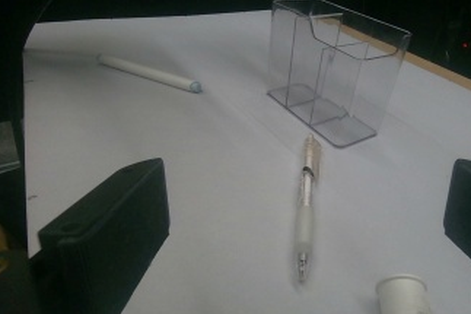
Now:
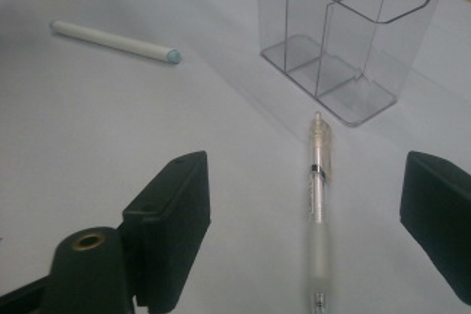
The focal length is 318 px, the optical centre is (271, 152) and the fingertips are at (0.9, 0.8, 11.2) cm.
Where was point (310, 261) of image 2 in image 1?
[297, 232]
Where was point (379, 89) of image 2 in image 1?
[362, 125]
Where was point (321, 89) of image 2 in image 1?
[314, 120]
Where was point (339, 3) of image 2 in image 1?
[332, 47]
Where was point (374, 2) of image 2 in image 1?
[359, 50]
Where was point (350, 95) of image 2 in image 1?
[338, 126]
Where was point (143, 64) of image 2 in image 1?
[169, 91]
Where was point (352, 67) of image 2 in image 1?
[339, 108]
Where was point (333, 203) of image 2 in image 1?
[318, 197]
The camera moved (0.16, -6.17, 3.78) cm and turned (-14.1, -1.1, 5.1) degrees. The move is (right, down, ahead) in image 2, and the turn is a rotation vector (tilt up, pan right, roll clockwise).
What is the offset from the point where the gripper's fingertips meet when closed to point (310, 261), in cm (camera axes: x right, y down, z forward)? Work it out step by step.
In image 1: (297, 232)
Lens distortion: small
Without the rotation = (297, 232) rotated by (14.1, 1.1, -5.1) degrees = (306, 149)
Shift in y = 149 − 261 = -112 px
Pixels from centre = 149 − 152 = -3 px
Depth = (focal length × move down − pixels from centre × move ahead) ÷ shift = (318 × (-6.17) − (-3) × 3.78) ÷ (-112) = (-1962.06 − (-11.34)) ÷ (-112) = -1950.72 ÷ (-112) = 17.4 cm
Right of the camera = (x − centre x) × depth ÷ focal length = (310 − 271) × 17.4 ÷ 318 = 2.1 cm
Down from the camera = (y − centre y) × depth ÷ focal length = (261 − 152) × 17.4 ÷ 318 = 6.0 cm
From the fingertips = (right, down, depth) − fingertips = (2.1, 6.0, 17.4) − (0.9, 0.8, 11.2) = (1.2, 5.2, 6.2) cm
Between the fingers? no
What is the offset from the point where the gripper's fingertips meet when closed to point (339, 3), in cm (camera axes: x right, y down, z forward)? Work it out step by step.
In image 1: (332, 47)
Lens distortion: small
Without the rotation = (332, 47) rotated by (14.1, 1.1, -5.1) degrees = (332, -56)
Shift in y = -56 − 3 = -59 px
Pixels from centre = -56 − 152 = -208 px
Depth = (focal length × move down − pixels from centre × move ahead) ÷ shift = (318 × (-6.17) − (-208) × 3.78) ÷ (-59) = (-1962.06 − (-786.24)) ÷ (-59) = -1175.82 ÷ (-59) = 19.9 cm
Right of the camera = (x − centre x) × depth ÷ focal length = (339 − 271) × 19.9 ÷ 318 = 4.3 cm
Down from the camera = (y − centre y) × depth ÷ focal length = (3 − 152) × 19.9 ÷ 318 = -9.3 cm
From the fingertips = (right, down, depth) − fingertips = (4.3, -9.3, 19.9) − (0.9, 0.8, 11.2) = (3.4, -10.1, 8.7) cm
Between the fingers? no
